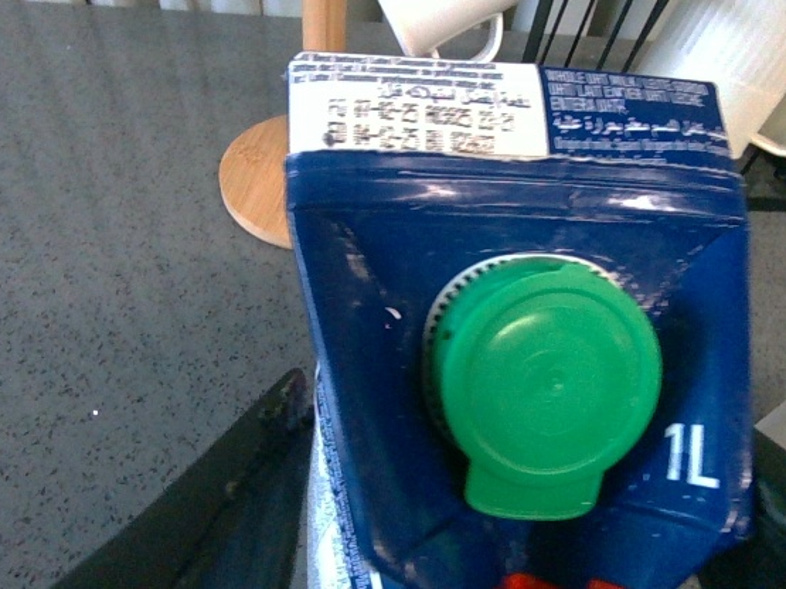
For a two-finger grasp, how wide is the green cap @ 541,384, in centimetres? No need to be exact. 3
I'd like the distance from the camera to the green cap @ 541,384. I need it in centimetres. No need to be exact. 7
